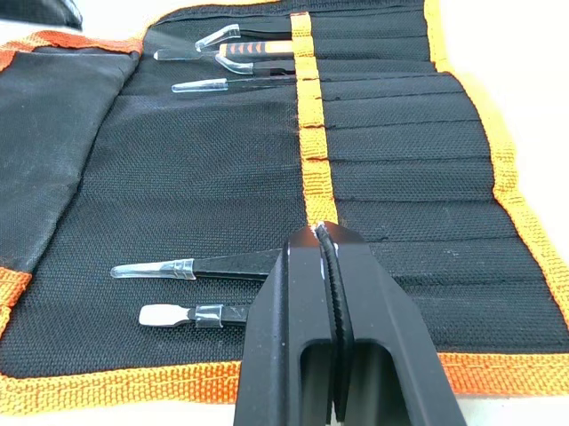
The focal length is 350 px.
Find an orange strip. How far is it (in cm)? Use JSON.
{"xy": [316, 173], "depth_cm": 12.9}
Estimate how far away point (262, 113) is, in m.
0.15
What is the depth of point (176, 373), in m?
0.09
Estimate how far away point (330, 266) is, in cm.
7.3
